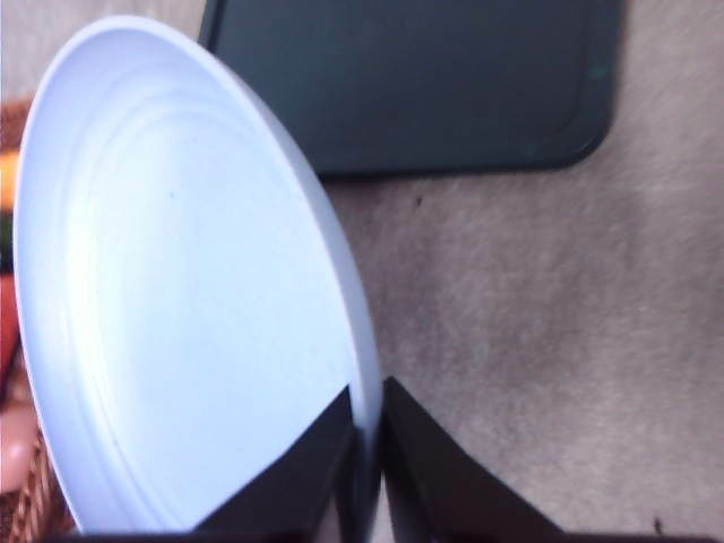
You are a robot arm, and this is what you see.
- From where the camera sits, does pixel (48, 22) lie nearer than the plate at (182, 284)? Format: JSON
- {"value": false}
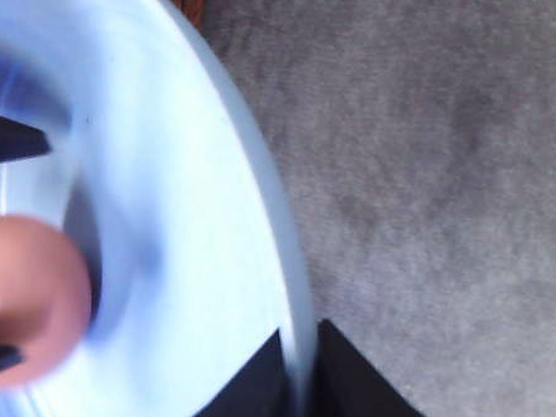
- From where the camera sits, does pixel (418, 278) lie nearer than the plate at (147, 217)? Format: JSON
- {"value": false}
